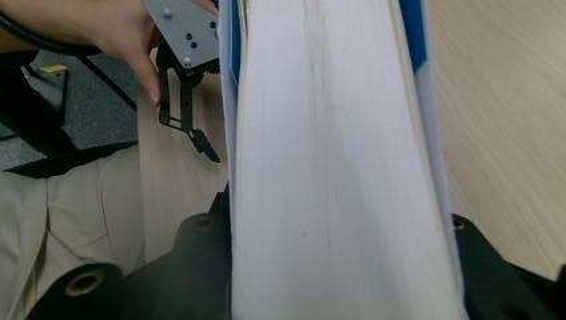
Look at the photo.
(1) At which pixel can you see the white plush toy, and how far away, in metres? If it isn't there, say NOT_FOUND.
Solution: NOT_FOUND
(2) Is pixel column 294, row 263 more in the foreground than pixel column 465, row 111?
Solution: Yes
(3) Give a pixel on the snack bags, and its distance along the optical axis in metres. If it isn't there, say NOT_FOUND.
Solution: NOT_FOUND
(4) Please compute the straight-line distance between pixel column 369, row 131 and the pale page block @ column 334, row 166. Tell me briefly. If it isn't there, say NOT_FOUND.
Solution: Looks like 0.012 m.
